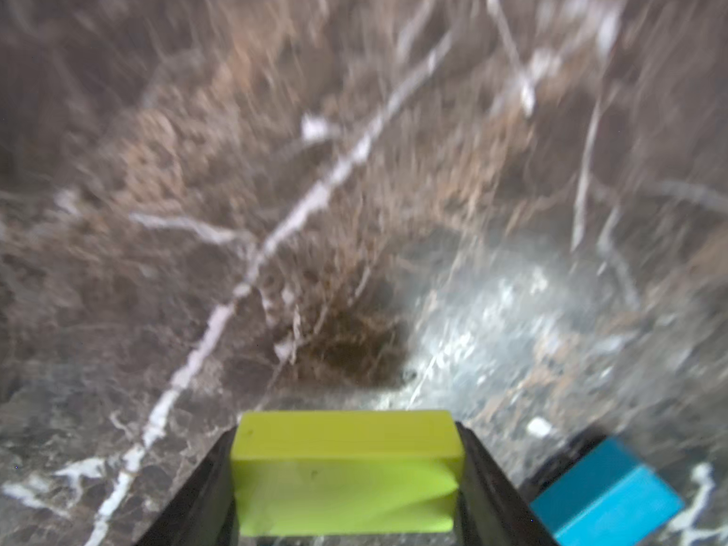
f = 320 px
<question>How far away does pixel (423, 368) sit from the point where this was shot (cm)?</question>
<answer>about 11.8cm</answer>
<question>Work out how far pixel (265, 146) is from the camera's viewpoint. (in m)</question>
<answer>about 0.093m</answer>
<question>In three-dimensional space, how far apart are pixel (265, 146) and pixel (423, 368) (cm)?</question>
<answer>about 8.9cm</answer>
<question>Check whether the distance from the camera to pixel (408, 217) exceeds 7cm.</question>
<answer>yes</answer>
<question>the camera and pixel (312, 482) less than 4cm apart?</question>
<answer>no</answer>
